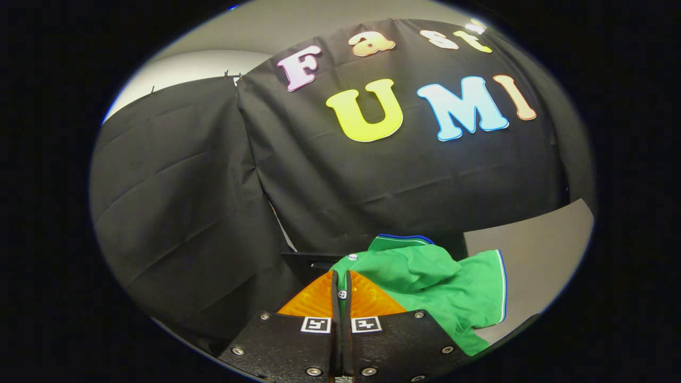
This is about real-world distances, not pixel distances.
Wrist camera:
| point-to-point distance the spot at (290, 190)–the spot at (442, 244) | 0.83 meters |
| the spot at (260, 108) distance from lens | 0.75 meters |
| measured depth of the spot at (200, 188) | 0.57 meters |
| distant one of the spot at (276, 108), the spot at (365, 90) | the spot at (276, 108) |
